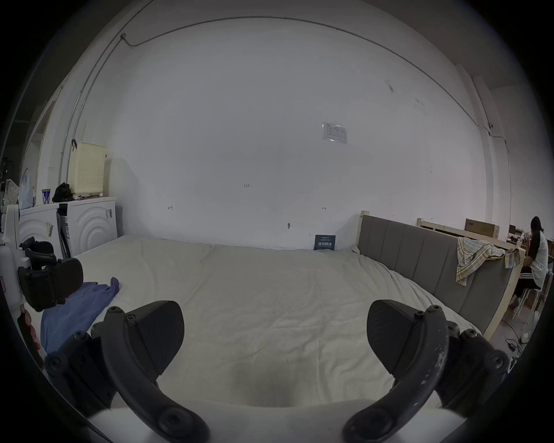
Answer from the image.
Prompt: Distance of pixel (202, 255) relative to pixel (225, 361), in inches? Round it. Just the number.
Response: 28

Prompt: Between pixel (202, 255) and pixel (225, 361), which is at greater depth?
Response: pixel (202, 255)

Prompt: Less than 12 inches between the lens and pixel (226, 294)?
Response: Nope.

